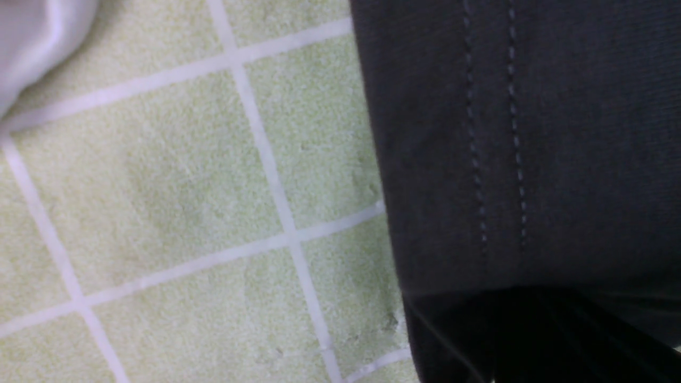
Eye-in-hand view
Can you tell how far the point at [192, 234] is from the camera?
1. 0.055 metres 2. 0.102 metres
2.

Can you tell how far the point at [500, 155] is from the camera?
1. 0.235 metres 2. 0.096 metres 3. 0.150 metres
2.

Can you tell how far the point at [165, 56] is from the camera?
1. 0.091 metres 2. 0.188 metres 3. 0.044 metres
1.

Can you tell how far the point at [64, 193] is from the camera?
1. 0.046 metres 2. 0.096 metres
2.

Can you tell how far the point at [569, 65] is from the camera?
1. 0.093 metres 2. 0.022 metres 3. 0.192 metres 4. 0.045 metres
1.

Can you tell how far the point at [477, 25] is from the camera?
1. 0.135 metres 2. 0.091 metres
2.

